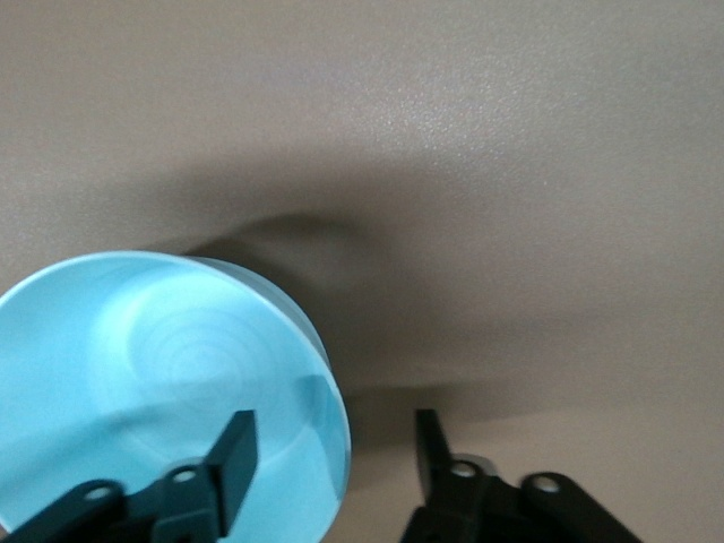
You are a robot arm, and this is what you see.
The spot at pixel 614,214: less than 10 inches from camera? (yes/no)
Yes
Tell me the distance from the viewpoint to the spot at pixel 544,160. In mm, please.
154 millimeters
